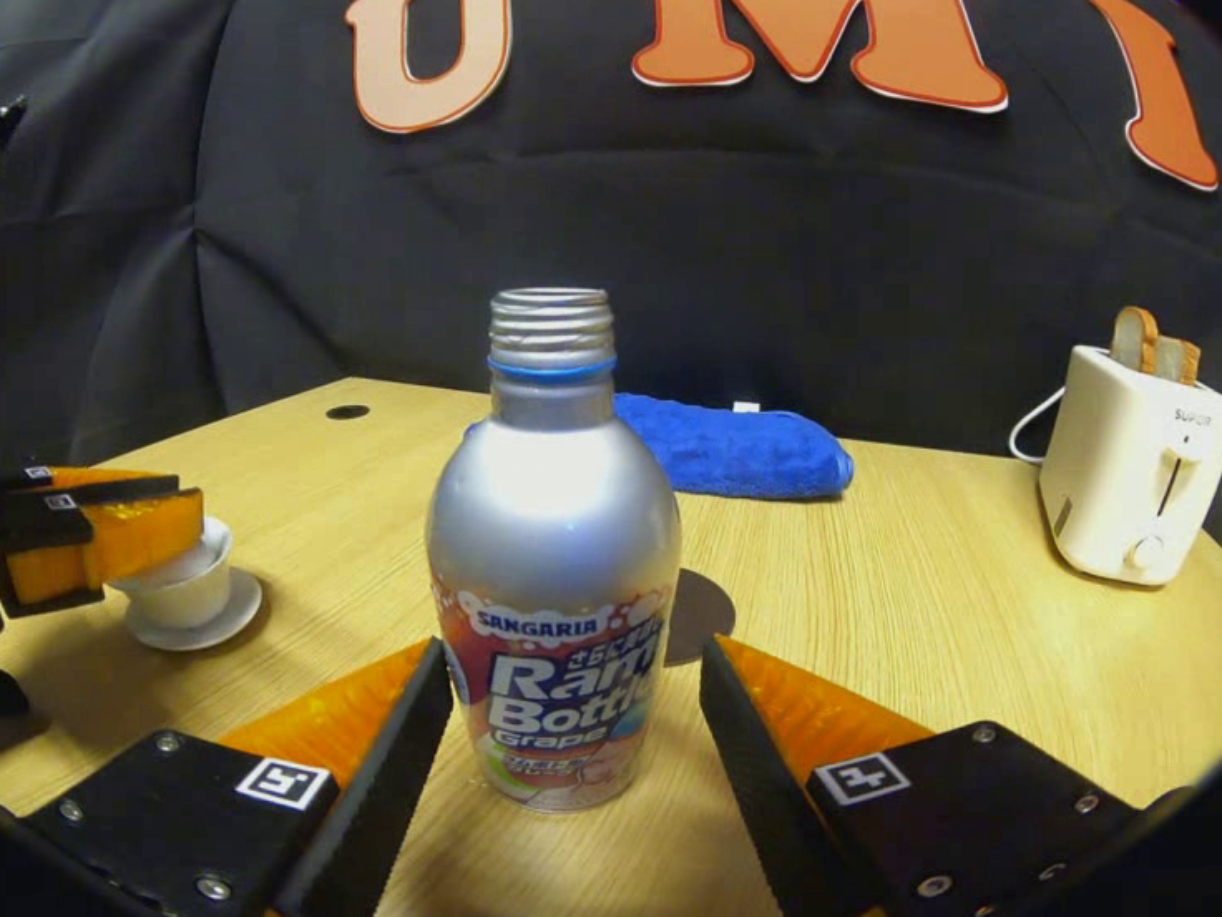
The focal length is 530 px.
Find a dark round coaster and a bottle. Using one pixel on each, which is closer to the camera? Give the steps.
Dark round coaster: pixel (701, 617), depth: about 24.5 cm
Bottle: pixel (553, 530), depth: about 9.4 cm
Comparison: 9.4 < 24.5
Closer to the camera: bottle
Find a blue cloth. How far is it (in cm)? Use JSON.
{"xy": [752, 456], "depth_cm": 39.2}
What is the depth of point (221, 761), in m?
0.061
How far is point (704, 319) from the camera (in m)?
0.470
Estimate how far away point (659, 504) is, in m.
0.105
